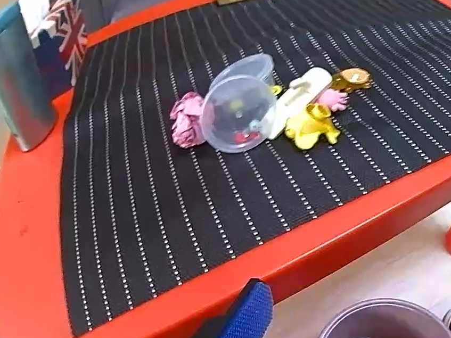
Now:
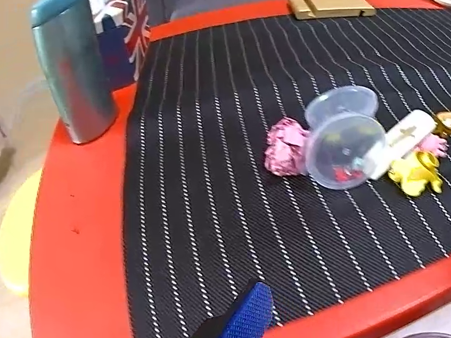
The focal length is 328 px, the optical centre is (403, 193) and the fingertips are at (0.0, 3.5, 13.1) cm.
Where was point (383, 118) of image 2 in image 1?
[285, 81]
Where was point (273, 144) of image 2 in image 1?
[176, 118]
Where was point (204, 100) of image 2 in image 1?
[128, 92]
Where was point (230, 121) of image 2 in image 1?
[148, 106]
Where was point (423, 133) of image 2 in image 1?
[318, 88]
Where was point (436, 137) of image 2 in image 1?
[336, 92]
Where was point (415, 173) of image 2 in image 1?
[306, 126]
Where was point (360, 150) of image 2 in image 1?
[258, 113]
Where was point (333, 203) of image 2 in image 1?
[233, 165]
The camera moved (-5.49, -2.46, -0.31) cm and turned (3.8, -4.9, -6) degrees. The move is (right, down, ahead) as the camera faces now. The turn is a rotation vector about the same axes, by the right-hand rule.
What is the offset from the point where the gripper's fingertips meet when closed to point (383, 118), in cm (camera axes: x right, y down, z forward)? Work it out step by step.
Same point in image 1: (285, 81)
Lens distortion: too large to triangulate
Estimated depth ≈ 30.7 cm
Right of the camera ≈ -2.0 cm
Down from the camera ≈ -7.2 cm
Offset = (right, down, depth) − fingertips = (-2.0, -7.2, 30.7) − (0.0, 3.5, 13.1) = (-2.0, -10.7, 17.6) cm
If I closed now, would that point be between the fingertips? no
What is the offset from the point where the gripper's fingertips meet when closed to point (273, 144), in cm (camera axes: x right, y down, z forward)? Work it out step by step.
Same point in image 1: (176, 118)
Lens distortion: too large to triangulate
Estimated depth ≈ 22.0 cm
Right of the camera ≈ -9.3 cm
Down from the camera ≈ -3.5 cm
Offset = (right, down, depth) − fingertips = (-9.3, -3.5, 22.0) − (0.0, 3.5, 13.1) = (-9.3, -7.0, 8.9) cm
If I closed now, would that point be between the fingertips? no
